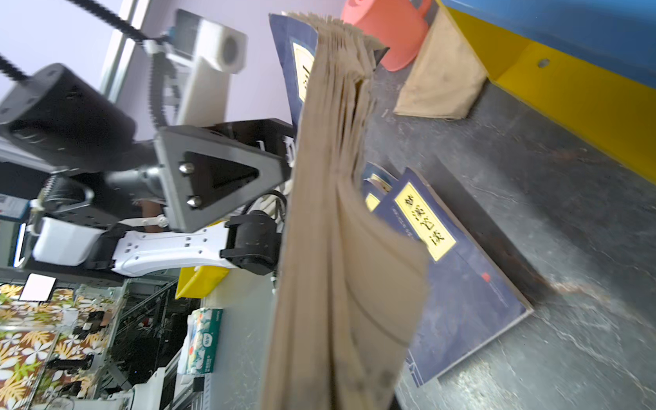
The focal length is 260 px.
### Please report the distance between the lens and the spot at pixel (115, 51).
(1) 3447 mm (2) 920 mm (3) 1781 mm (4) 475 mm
4

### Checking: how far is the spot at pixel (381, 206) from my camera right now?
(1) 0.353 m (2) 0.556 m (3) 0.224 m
1

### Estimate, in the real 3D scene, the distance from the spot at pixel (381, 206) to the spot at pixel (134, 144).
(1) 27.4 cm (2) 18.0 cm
1

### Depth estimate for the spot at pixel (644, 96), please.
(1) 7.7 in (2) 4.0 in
1

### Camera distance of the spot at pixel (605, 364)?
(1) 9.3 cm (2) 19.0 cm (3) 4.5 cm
2

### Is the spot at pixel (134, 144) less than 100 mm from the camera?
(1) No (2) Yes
1

